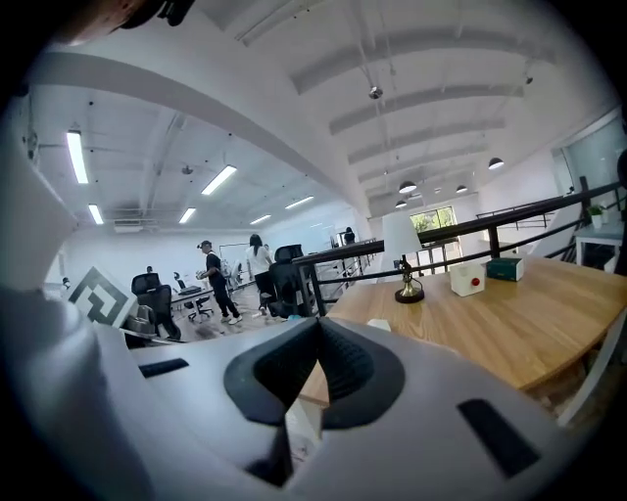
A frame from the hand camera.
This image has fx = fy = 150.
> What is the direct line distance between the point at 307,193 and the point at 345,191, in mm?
2585 mm
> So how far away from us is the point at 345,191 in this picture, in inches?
131 in
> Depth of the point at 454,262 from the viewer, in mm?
774 mm
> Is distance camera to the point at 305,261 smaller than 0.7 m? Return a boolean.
false
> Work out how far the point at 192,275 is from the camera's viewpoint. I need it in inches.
175 in
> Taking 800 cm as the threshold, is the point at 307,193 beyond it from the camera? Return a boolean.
false
